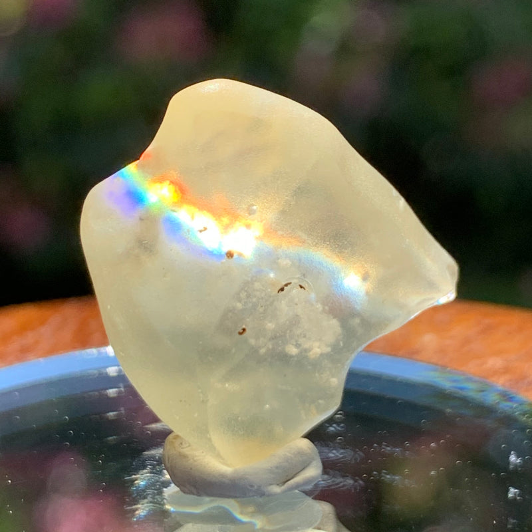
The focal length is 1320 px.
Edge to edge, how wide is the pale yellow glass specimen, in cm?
2.5
